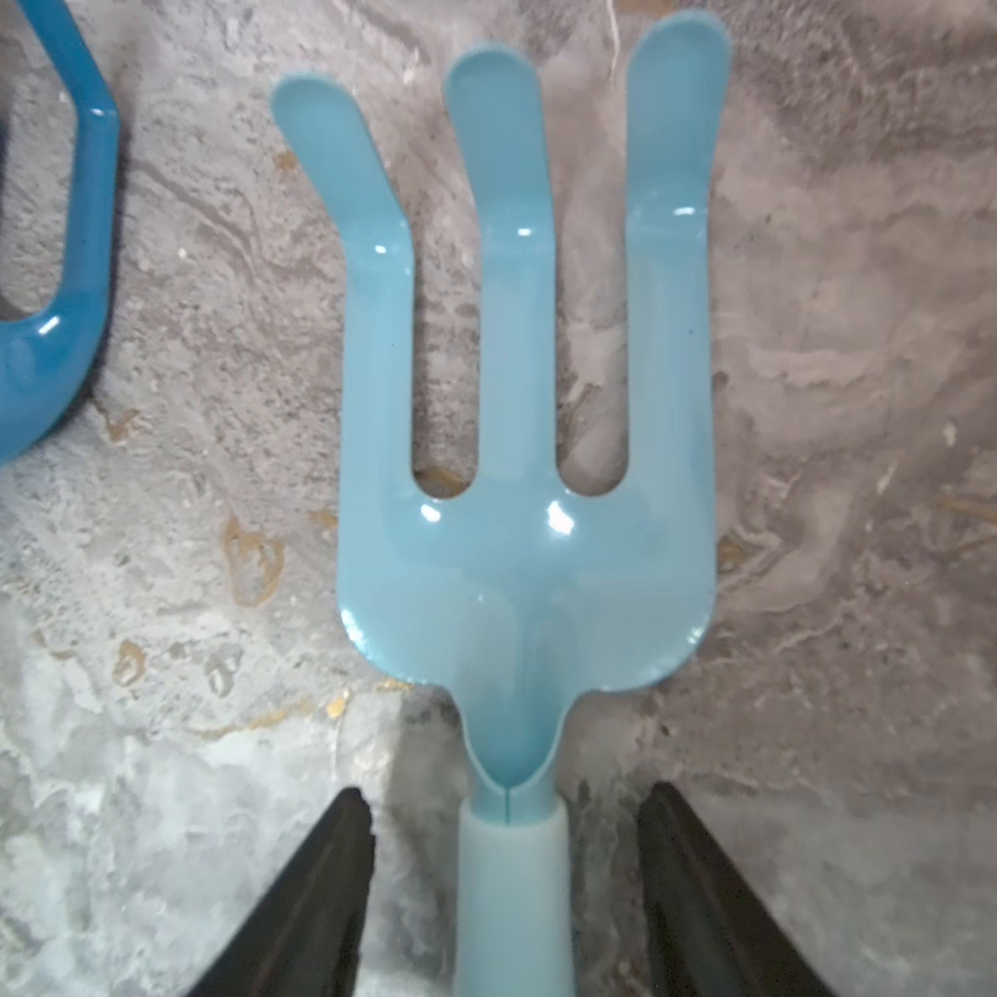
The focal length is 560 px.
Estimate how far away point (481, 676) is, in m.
0.095
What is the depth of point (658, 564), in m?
0.094
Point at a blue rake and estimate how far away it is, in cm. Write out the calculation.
Pixel: (523, 594)
Edges: (338, 549), (713, 498)
Size in pixels = √((713 - 338)² + (549 - 498)²) = 378 px
Actual size ≈ 6.6 cm
Distance = focal length × actual size / size in pixels = 560 × 6.6 / 378 = 9.8 cm
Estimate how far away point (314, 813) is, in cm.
10.8
